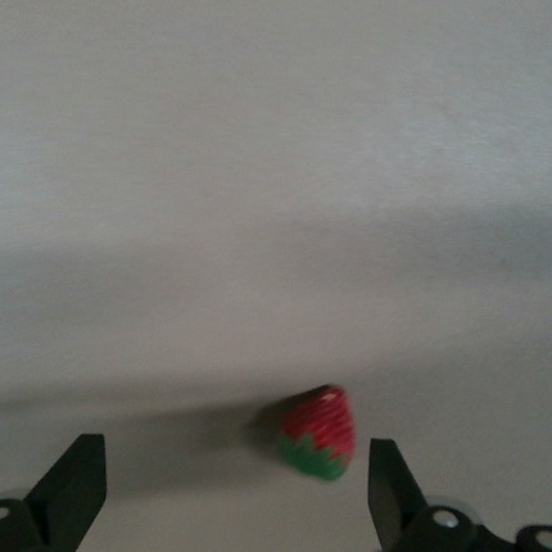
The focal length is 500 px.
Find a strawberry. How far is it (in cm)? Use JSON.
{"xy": [317, 434], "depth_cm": 18.5}
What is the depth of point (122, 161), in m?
0.190
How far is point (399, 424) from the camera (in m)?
0.214
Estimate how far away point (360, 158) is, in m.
0.198
